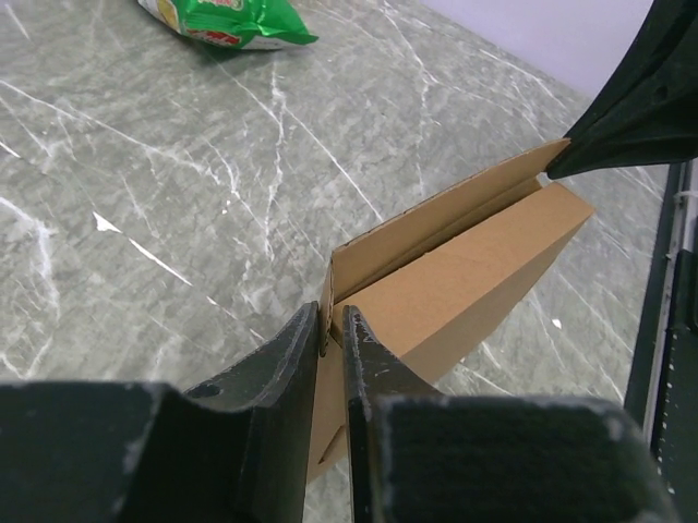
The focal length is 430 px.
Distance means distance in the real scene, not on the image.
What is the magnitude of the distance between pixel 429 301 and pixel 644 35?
0.18m

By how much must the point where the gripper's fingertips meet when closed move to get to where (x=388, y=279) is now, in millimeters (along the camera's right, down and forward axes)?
(23, -11, 30)

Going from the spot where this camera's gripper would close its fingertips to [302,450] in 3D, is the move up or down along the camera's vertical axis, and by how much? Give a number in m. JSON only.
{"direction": "down", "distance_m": 0.032}

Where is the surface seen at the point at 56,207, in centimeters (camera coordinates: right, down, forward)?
(-22.3, -4.3, 32.3)

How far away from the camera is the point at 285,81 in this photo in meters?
0.47

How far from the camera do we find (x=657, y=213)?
0.51 metres

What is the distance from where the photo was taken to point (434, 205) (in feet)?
0.62

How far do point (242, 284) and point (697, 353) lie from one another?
417 mm

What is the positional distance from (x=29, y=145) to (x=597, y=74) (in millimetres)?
722

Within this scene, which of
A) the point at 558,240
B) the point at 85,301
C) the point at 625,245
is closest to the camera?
the point at 558,240

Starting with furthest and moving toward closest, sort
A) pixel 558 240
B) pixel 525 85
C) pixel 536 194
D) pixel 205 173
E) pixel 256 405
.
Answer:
1. pixel 525 85
2. pixel 205 173
3. pixel 536 194
4. pixel 558 240
5. pixel 256 405

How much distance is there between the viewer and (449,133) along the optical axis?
49.4cm

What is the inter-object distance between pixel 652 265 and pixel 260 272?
41.3 cm

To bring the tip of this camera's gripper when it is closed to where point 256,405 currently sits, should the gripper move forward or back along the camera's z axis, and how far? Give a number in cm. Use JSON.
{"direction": "back", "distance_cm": 8.5}

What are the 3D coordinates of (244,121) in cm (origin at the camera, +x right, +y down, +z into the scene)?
(-10.2, -14.2, 42.4)

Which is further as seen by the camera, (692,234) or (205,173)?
(692,234)

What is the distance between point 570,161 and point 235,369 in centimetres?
25.0

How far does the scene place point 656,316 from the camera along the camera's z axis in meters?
0.41

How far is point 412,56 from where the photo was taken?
22.52 inches

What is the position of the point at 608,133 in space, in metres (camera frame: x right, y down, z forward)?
(0.146, -0.073, 0.236)

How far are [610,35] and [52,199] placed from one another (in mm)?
713

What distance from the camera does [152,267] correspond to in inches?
12.39

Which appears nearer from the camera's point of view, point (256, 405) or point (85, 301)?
point (256, 405)

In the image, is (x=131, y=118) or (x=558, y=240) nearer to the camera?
(x=558, y=240)

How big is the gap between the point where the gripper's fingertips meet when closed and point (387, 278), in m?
0.04

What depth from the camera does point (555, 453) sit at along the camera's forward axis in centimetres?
3.1

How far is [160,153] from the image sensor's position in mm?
376
